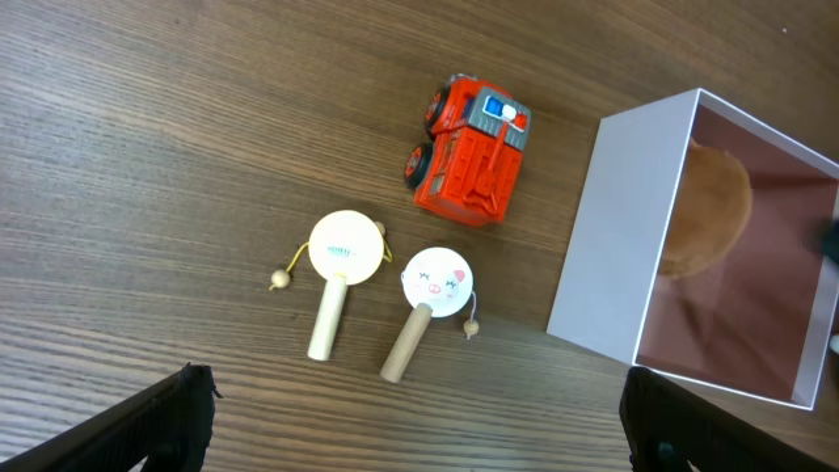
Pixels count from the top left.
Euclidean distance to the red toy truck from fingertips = 7 inches.
